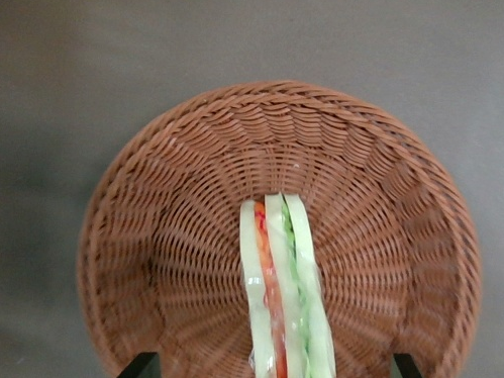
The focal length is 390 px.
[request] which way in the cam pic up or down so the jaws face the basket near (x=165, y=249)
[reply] Up.
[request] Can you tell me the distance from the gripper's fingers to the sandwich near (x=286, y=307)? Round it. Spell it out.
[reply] Eight centimetres.
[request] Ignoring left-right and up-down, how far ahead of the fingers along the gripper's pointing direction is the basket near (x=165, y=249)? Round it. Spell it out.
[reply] Seventeen centimetres.
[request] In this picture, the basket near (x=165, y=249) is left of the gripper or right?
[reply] Left.
